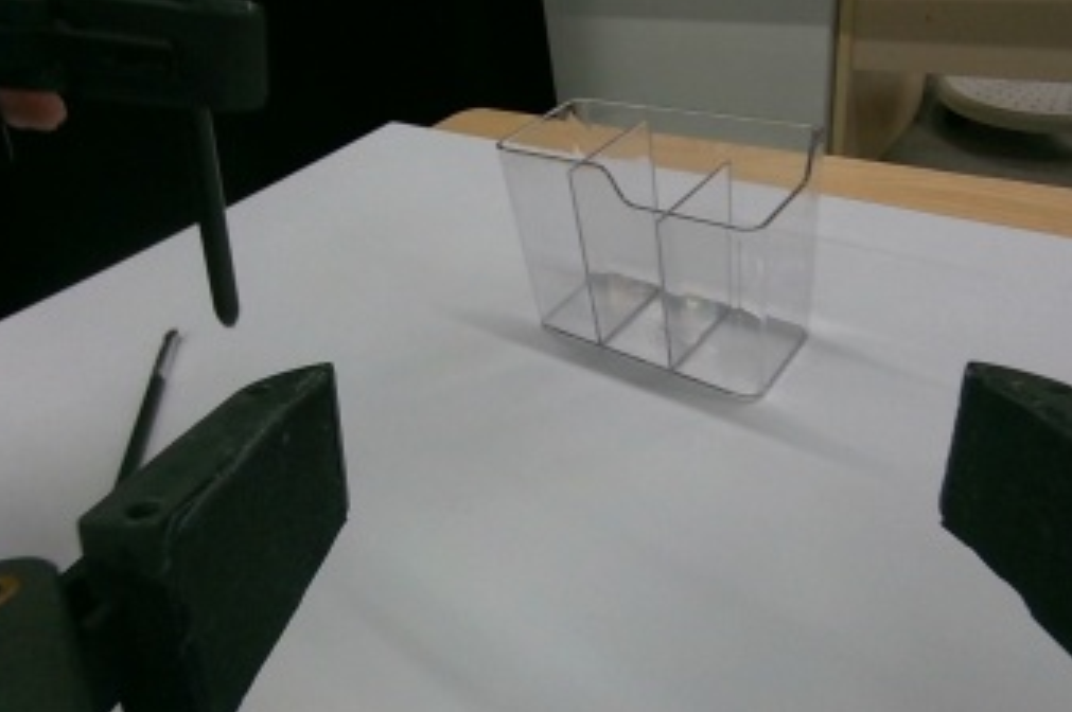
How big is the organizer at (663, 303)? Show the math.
Physical span ≈ 13.3 cm
Edges: (519, 231), (813, 264)
Apparent span = √((813 - 519)² + (264 - 231)²) = 296 px
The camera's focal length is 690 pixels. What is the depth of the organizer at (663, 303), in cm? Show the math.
Distance = focal length · physical span / apparent span = 690 · 13.3 / 296 = 31.0 cm
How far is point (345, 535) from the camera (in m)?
0.276
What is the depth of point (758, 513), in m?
0.255
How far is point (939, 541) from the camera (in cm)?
23.4
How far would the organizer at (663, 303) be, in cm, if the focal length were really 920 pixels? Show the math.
Distance = focal length · physical span / apparent span = 920 · 13.3 / 296 = 41.3 cm
